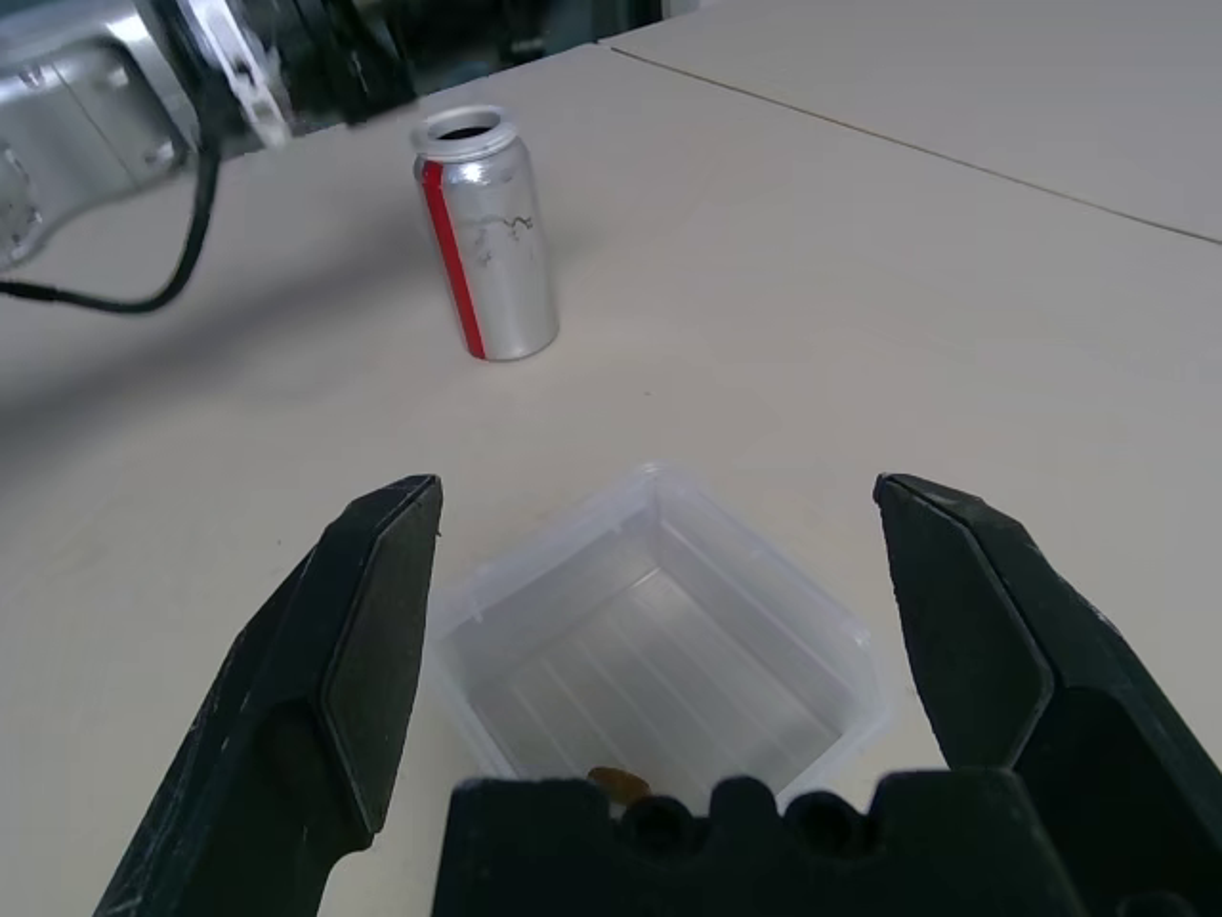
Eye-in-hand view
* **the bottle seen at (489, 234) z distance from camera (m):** 0.351
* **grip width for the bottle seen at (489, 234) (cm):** 5.2
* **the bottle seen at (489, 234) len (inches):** 4.9
